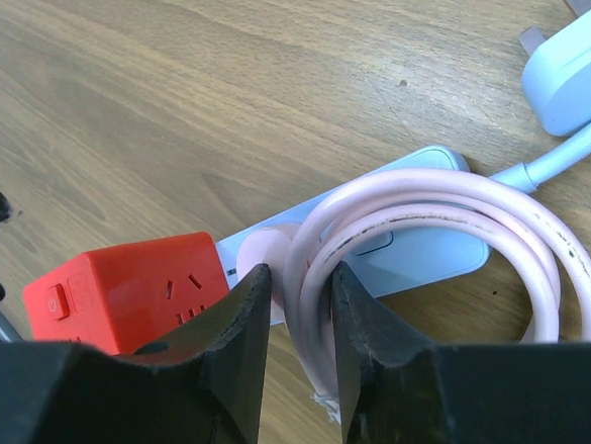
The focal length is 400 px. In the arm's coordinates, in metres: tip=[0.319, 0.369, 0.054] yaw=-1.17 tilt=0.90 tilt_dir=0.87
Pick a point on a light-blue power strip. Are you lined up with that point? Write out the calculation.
Light-blue power strip: at (403, 259)
Where the gripper would land if lowered vertically: (303, 272)
Offset right in the image ≈ 0.034 m
Offset up in the image ≈ 0.006 m
Image right, in the arm's axes = (cos(yaw), sin(yaw)) = (cos(-1.17), sin(-1.17)) = (0.390, -0.921)
Image up, in the arm's axes = (-sin(yaw), cos(yaw)) = (0.921, 0.390)
Move = offset right × image right + offset up × image up = 0.034 × (0.390, -0.921) + 0.006 × (0.921, 0.390) = (0.019, -0.029) m
Target = tip + move = (0.319, 0.369) + (0.019, -0.029) = (0.338, 0.340) m
Length of the move = √(0.019² + (-0.029)²) = 0.035 m
Lined up (within 0.02 m)? 0.035 ≥ 0.02, so no
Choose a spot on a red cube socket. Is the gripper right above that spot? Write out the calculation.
Red cube socket: at (116, 298)
Where the gripper would land if lowered vertically: (303, 272)
Offset right in the image ≈ -0.051 m
Offset up in the image ≈ -0.005 m
Image right, in the arm's axes = (cos(yaw), sin(yaw)) = (cos(-1.17), sin(-1.17)) = (0.390, -0.921)
Image up, in the arm's axes = (-sin(yaw), cos(yaw)) = (0.921, 0.390)
Move = offset right × image right + offset up × image up = -0.051 × (0.390, -0.921) + (-0.005) × (0.921, 0.390) = (-0.024, 0.045) m
Target = tip + move = (0.319, 0.369) + (-0.024, 0.045) = (0.295, 0.414) m
Length of the move = √((-0.024)² + 0.045²) = 0.051 m
Lined up (within 0.02 m)? 0.051 ≥ 0.02, so no
